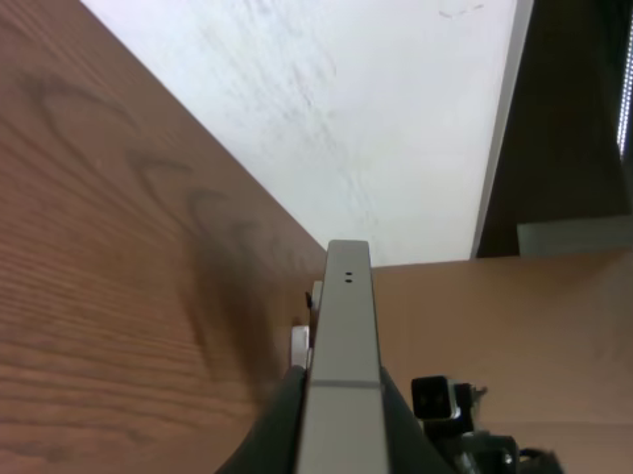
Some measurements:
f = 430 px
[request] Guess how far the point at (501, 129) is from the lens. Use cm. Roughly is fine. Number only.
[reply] 55
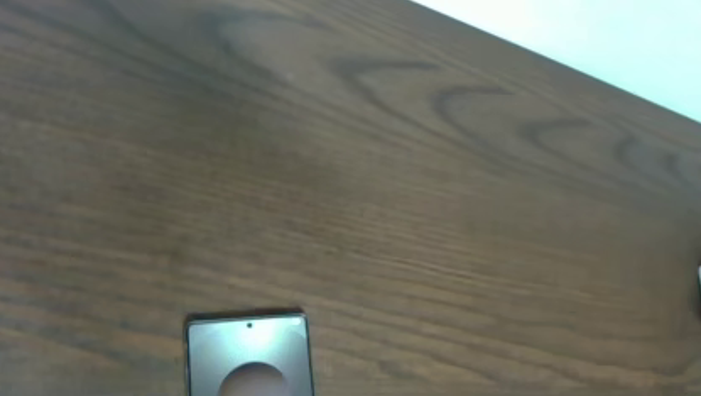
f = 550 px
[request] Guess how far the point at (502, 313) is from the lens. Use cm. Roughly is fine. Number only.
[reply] 45
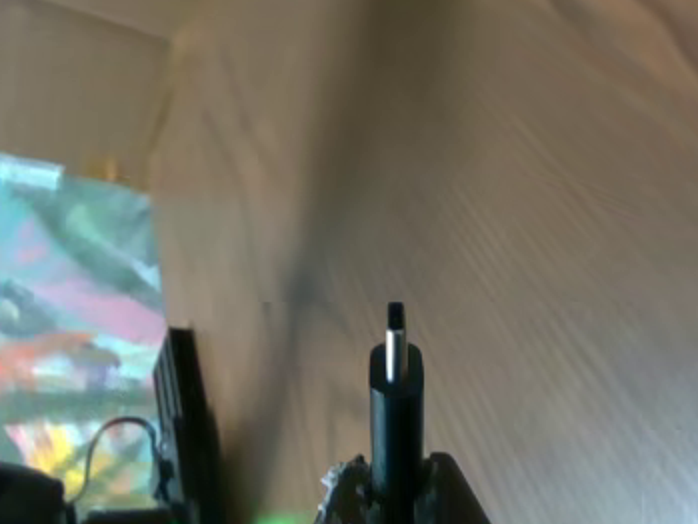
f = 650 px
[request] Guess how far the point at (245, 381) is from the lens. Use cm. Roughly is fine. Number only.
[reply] 47
